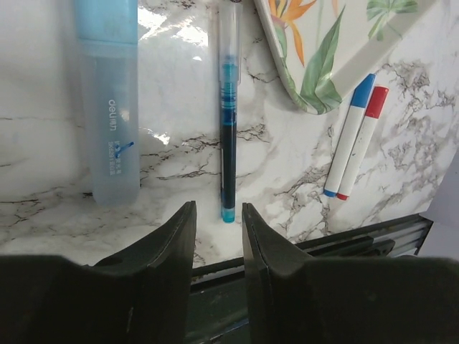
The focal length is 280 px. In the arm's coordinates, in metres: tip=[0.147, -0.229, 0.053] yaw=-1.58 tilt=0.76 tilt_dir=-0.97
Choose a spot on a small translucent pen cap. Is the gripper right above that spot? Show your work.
Small translucent pen cap: pixel (230, 11)
Spot straight below the gripper: (181, 182)
Gap right in the picture ≈ 0.037 m
Gap up in the picture ≈ 0.096 m
Picture right, in the arm's axes = (cos(yaw), sin(yaw)) = (cos(-1.58), sin(-1.58)) = (-0.009, -1.000)
Picture up, in the arm's axes = (-sin(yaw), cos(yaw)) = (1.000, -0.009)
Move = gap right × picture right + gap up × picture up = 0.037 × (-0.009, -1.000) + 0.096 × (1.000, -0.009) = (0.096, -0.038) m
New position = tip + move = (0.147, -0.229) + (0.096, -0.038) = (0.243, -0.267) m
Distance to move = √(0.096² + (-0.038)²) = 0.103 m
Lined up (within 0.02 m)? 0.103 ≥ 0.02, so no
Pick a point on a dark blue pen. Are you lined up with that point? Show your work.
Dark blue pen: pixel (230, 127)
Spot straight below the gripper: (181, 182)
Gap right in the picture ≈ 0.032 m
Gap up in the picture ≈ 0.032 m
Picture right, in the arm's axes = (cos(yaw), sin(yaw)) = (cos(-1.58), sin(-1.58)) = (-0.009, -1.000)
Picture up, in the arm's axes = (-sin(yaw), cos(yaw)) = (1.000, -0.009)
Move = gap right × picture right + gap up × picture up = 0.032 × (-0.009, -1.000) + 0.032 × (1.000, -0.009) = (0.032, -0.032) m
New position = tip + move = (0.147, -0.229) + (0.032, -0.032) = (0.179, -0.261) m
Distance to move = √(0.032² + (-0.032)²) = 0.045 m
Lined up (within 0.02 m)? 0.045 ≥ 0.02, so no
